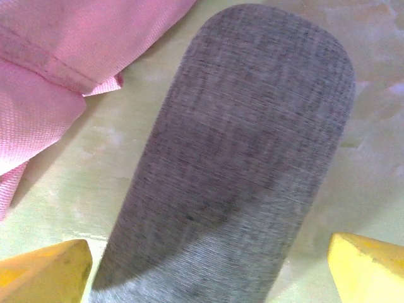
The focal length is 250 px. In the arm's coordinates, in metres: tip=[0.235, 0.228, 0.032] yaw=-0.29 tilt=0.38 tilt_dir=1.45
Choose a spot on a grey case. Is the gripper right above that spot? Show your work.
Grey case: pixel (240, 158)
Spot straight below the gripper: (208, 248)
Offset right in the image ~ 0.010 m
Offset up in the image ~ 0.035 m
Image right, in the arm's axes = (cos(yaw), sin(yaw)) = (cos(-0.29), sin(-0.29)) = (0.958, -0.286)
Image up, in the arm's axes = (-sin(yaw), cos(yaw)) = (0.286, 0.958)
Move = offset right * image right + offset up * image up = 0.010 * (0.958, -0.286) + 0.035 * (0.286, 0.958) = (0.020, 0.031) m
Target = tip + move = (0.235, 0.228) + (0.020, 0.031) = (0.255, 0.259) m
Length of the move = sqrt(0.020**2 + 0.031**2) = 0.037 m
Lined up (within 0.02 m)? 0.037 >= 0.02, so no
